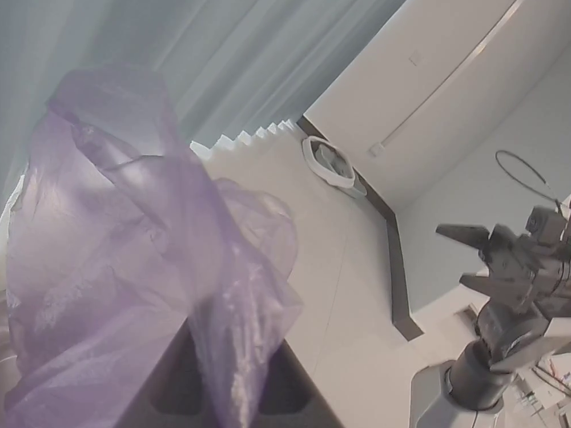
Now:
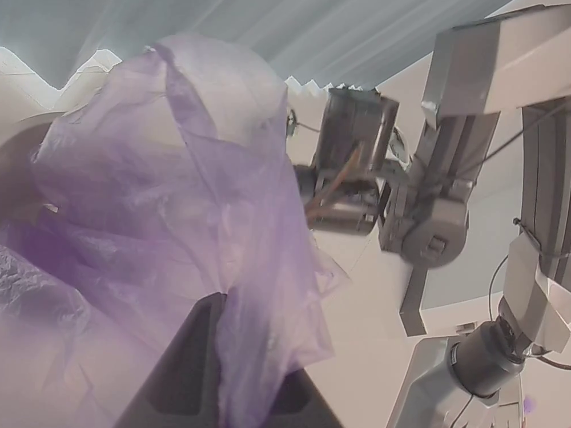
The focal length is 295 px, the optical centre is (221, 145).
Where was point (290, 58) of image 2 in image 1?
[215, 124]
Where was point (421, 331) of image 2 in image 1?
[417, 334]
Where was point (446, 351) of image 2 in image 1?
[441, 381]
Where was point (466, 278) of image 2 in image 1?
[442, 268]
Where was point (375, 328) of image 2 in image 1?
[374, 347]
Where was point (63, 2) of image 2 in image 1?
out of view
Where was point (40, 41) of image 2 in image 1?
out of view
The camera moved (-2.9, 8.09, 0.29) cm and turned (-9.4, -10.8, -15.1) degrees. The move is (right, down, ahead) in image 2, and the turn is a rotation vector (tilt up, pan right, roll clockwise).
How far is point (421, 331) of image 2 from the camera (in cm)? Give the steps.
In image 1: (417, 334)
Lens distortion: too large to triangulate
Estimated depth: about 101.8 cm
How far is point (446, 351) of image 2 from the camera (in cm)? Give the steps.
In image 1: (441, 381)
Lens distortion: too large to triangulate
Estimated depth: about 27.3 cm
